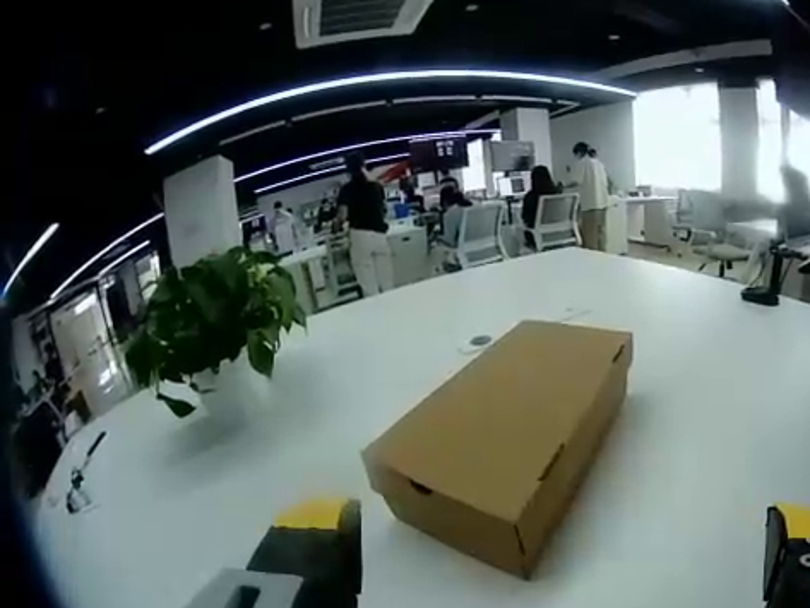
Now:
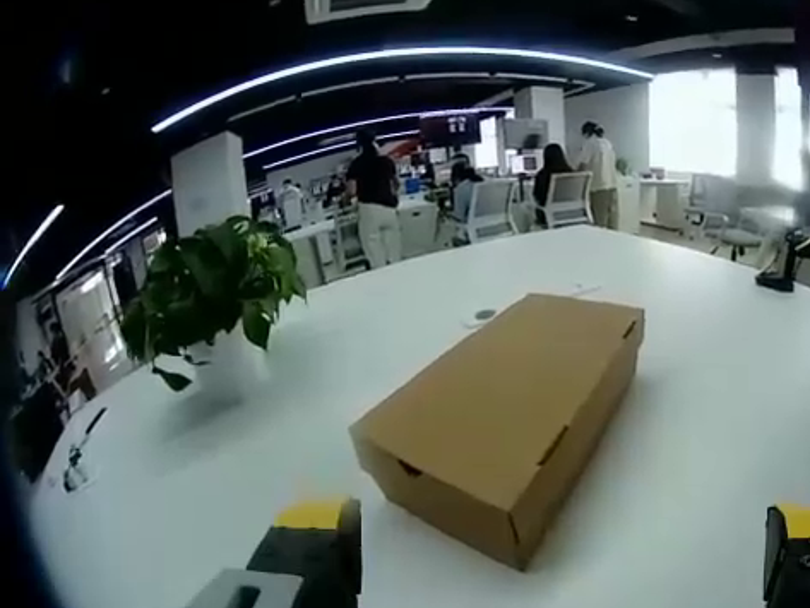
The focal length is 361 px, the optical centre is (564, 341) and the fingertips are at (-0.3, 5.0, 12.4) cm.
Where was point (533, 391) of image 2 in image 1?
[531, 414]
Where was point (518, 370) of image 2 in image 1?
[515, 395]
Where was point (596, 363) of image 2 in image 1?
[589, 386]
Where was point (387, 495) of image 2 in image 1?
[397, 514]
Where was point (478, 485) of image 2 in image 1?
[485, 501]
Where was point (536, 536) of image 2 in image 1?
[539, 547]
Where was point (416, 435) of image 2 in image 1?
[425, 458]
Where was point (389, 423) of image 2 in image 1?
[398, 447]
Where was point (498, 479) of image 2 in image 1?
[504, 494]
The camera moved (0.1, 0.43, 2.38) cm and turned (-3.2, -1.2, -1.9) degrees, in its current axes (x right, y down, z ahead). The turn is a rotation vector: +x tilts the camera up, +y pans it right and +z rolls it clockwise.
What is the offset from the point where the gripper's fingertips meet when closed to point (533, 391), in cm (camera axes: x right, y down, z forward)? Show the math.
Match in image 1: (531, 414)
Lens distortion: small
Without the rotation = (531, 414) rotated by (3.2, 1.2, 1.9) degrees = (537, 392)
Parallax in x = 537 - 533 = 4 px, too small to triangulate
Estimated depth ~ 28.6 cm
Right of the camera = (x - centre x) * depth / focal length = (533 - 564) * 28.6 / 361 = -2.5 cm
Down from the camera = (y - centre y) * depth / focal length = (391 - 341) * 28.6 / 361 = 4.0 cm
From the fingertips = (right, down, depth) - fingertips = (-2.5, 4.0, 28.6) - (-0.3, 5.0, 12.4) = (-2.2, -1.0, 16.2) cm
Between the fingers? no
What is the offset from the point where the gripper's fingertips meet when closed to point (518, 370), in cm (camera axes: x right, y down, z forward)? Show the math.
Match in image 1: (515, 395)
Lens distortion: small
Without the rotation = (515, 395) rotated by (3.2, 1.2, 1.9) degrees = (522, 373)
Parallax in x = 522 - 518 = 4 px, too small to triangulate
Estimated depth ~ 31.3 cm
Right of the camera = (x - centre x) * depth / focal length = (518 - 564) * 31.3 / 361 = -4.0 cm
Down from the camera = (y - centre y) * depth / focal length = (370 - 341) * 31.3 / 361 = 2.5 cm
From the fingertips = (right, down, depth) - fingertips = (-4.0, 2.5, 31.3) - (-0.3, 5.0, 12.4) = (-3.7, -2.5, 18.9) cm
Between the fingers? no
